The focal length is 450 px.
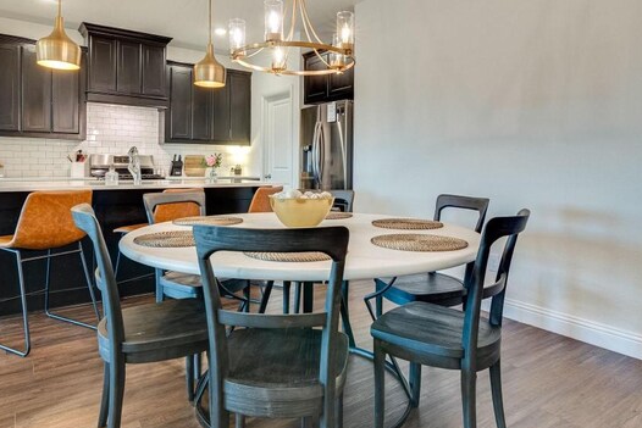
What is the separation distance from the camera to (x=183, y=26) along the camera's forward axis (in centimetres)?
514

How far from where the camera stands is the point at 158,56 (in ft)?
18.1

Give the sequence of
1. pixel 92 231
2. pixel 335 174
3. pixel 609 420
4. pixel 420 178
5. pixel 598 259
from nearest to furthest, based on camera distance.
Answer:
pixel 92 231 < pixel 609 420 < pixel 598 259 < pixel 420 178 < pixel 335 174

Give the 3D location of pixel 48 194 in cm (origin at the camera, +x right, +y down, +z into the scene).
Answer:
(-155, -11, 255)

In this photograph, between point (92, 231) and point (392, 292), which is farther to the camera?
point (392, 292)

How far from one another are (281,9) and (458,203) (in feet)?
4.54

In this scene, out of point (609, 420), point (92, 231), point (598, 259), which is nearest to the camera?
point (92, 231)

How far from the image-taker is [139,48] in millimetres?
5364

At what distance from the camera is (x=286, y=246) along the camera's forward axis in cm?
107

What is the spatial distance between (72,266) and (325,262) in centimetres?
267

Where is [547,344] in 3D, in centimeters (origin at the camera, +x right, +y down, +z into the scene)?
(134, 77, 269)

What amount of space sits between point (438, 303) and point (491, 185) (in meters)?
1.53

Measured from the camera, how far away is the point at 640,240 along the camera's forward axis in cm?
248

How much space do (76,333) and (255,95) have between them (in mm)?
4356

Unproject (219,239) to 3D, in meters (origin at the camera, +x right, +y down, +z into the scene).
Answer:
(-0.25, 0.06, 1.10)

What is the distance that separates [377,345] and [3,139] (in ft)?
16.9

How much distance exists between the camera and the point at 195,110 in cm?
604

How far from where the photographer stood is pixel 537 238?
2980mm

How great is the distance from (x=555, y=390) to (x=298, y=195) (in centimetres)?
152

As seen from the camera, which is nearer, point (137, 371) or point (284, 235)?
point (284, 235)

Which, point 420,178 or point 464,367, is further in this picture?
point 420,178

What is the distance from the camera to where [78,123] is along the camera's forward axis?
203 inches

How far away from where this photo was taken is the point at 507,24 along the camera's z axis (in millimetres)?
3052
